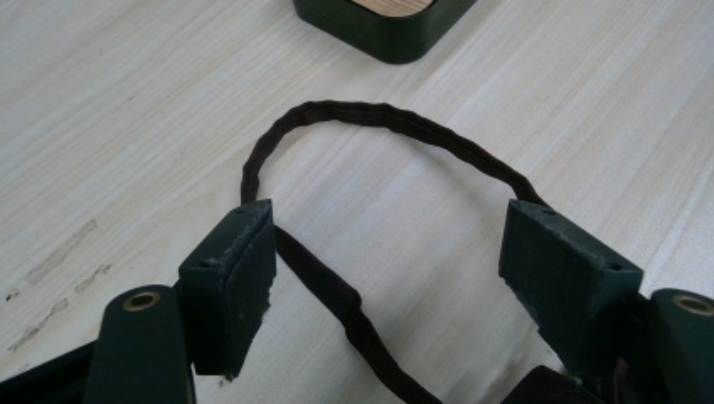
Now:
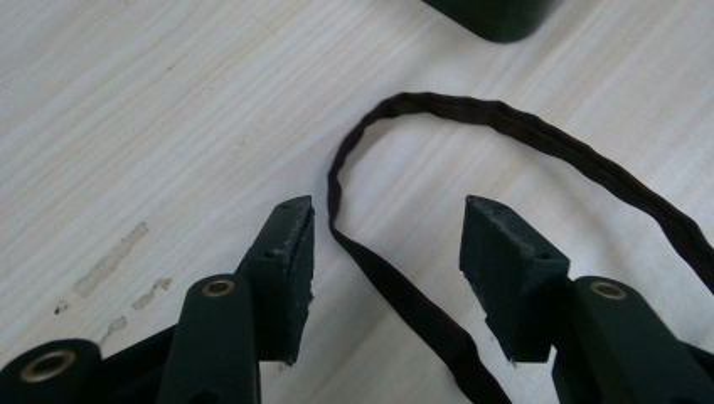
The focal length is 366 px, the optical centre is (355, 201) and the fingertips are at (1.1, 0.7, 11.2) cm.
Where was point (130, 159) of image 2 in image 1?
[89, 169]
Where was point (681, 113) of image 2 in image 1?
[541, 108]
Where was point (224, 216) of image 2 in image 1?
[163, 210]
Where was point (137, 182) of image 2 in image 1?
[92, 187]
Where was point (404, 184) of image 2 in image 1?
[313, 177]
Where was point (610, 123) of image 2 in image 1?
[485, 119]
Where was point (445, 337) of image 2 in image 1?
[337, 296]
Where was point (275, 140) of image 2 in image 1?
[209, 148]
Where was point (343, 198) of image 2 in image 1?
[260, 190]
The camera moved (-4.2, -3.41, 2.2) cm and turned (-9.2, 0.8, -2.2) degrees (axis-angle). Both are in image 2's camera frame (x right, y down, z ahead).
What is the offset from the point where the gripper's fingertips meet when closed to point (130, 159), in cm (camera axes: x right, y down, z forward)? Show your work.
In image 1: (89, 169)
Lens distortion: small
Without the rotation = (89, 169) rotated by (9.2, -0.8, 2.2) degrees = (76, 97)
Disparity in y = 97 - 159 = -62 px
Pixels from centre = 97 - 201 = -104 px
Depth = (focal length × move down - pixels from centre × move ahead) / disparity = (366 × (-3.41) - (-104) × 2.2) / (-62) = (-1248.06 - (-228.8)) / (-62) = -1019.26 / (-62) = 16.4 cm
Right of the camera = (x - centre x) × depth / focal length = (130 - 355) × 16.4 / 366 = -10.1 cm
Down from the camera = (y - centre y) × depth / focal length = (159 - 201) × 16.4 / 366 = -1.9 cm
Offset = (right, down, depth) - fingertips = (-10.1, -1.9, 16.4) - (1.1, 0.7, 11.2) = (-11.2, -2.6, 5.2) cm
Would closing now pinch that exact spot? no
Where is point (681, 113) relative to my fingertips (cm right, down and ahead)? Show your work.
In image 1: (541, 108)
Lens distortion: small
Without the rotation = (541, 108) rotated by (9.2, -0.8, 2.2) degrees = (549, 51)
Disparity in x = 549 - 681 = -132 px
Pixels from centre = 549 - 355 = 194 px
Depth = (focal length × move right - pixels from centre × move ahead) / disparity = (366 × (-4.2) - 194 × 2.2) / (-132) = (-1537.2 - 426.8) / (-132) = -1964 / (-132) = 14.9 cm
Right of the camera = (x - centre x) × depth / focal length = (681 - 355) × 14.9 / 366 = 13.3 cm
Down from the camera = (y - centre y) × depth / focal length = (113 - 201) × 14.9 / 366 = -3.6 cm
Offset = (right, down, depth) - fingertips = (13.3, -3.6, 14.9) - (1.1, 0.7, 11.2) = (12.2, -4.3, 3.7) cm
Would closing now pinch that exact spot? no
